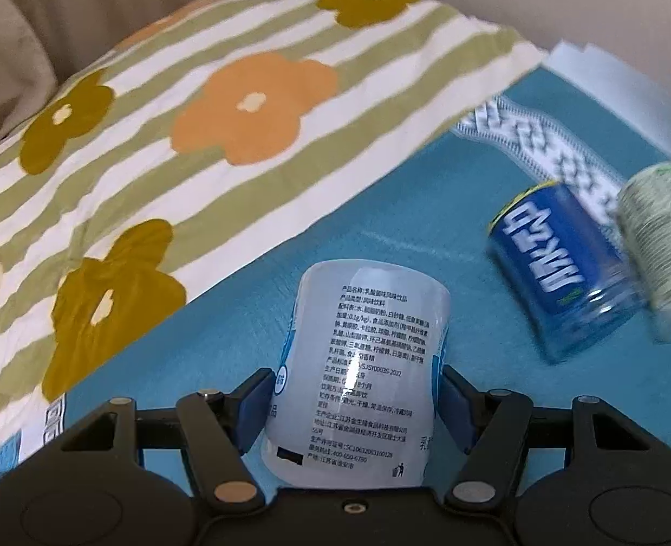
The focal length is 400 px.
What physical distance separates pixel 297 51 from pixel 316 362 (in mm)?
731

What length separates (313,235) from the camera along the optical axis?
28.6 centimetres

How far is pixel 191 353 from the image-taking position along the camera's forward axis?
0.245m

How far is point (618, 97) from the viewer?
29.2cm

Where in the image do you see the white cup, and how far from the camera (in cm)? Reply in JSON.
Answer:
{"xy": [364, 374], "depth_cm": 11.9}

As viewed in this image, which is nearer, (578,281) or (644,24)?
(578,281)

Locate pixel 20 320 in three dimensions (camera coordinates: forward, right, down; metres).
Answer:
(0.512, -0.519, 0.073)

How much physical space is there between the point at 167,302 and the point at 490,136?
0.409 metres

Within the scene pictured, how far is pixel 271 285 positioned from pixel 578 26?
0.831m

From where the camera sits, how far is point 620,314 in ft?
0.537

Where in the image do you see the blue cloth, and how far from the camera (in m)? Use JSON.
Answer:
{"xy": [234, 298], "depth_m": 0.264}

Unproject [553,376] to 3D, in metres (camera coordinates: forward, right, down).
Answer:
(0.209, 0.129, 0.061)

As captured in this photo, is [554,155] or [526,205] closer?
[526,205]

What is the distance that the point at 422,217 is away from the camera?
27.0 cm

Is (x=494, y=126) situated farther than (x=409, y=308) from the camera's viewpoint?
Yes

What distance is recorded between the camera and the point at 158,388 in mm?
236

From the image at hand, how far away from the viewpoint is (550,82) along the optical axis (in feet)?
1.076

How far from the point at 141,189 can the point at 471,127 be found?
19.52 inches

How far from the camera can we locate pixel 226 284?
282 millimetres
